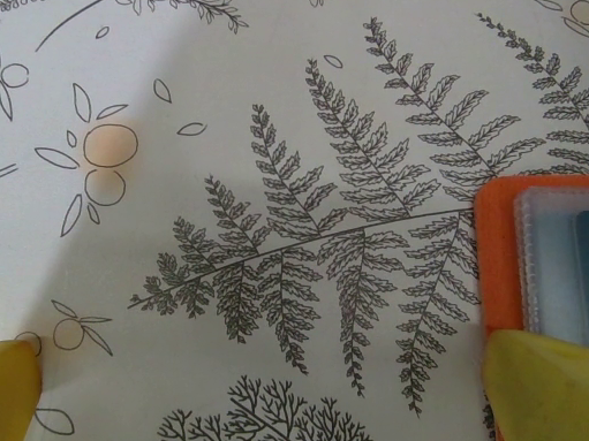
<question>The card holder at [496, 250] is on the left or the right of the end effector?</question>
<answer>Easy: right.</answer>
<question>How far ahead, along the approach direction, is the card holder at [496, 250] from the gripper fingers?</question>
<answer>1.4 centimeters in the pointing direction.</answer>
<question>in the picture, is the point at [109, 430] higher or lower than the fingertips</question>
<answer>In the picture, the point at [109, 430] appears lower than the fingertips.</answer>
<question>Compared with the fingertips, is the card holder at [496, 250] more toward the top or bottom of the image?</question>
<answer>The card holder at [496, 250] is closer to the top edge than the fingertips.</answer>
